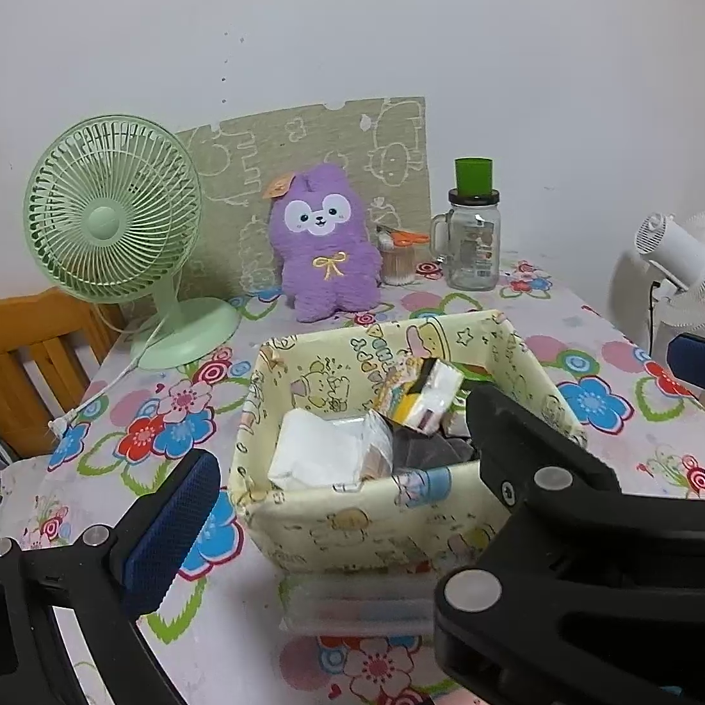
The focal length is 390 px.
Would pushing the green desk fan toward the purple plush toy send it rightward in this image?
yes

Poking the green desk fan so it moves toward the image's vertical centre line: right or left side?
left

If the purple plush toy gets picked up only if it is not farther from the camera than the green desk fan, does the purple plush toy get picked up?
no

Using a heat-style depth colormap where near is light and far is dark, would the green desk fan or the purple plush toy be the darker patch? Answer the green desk fan or the purple plush toy.
the purple plush toy

